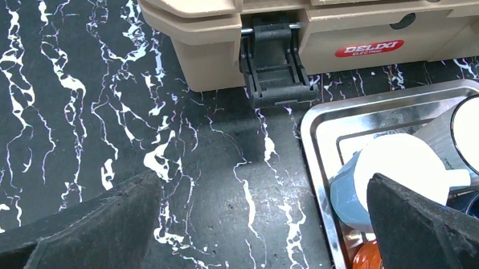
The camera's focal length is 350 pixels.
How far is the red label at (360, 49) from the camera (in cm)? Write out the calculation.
Real size ≈ 7.7 cm
Endpoints: (335, 53), (402, 45)
Size in pixels = √((402 − 335)² + (53 − 45)²) = 67 px
Distance = focal length × real size / size in pixels = 350 × 7.7 / 67 = 40.2 cm
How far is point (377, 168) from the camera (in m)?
0.286
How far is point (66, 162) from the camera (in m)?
0.371
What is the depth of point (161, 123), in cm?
39.5
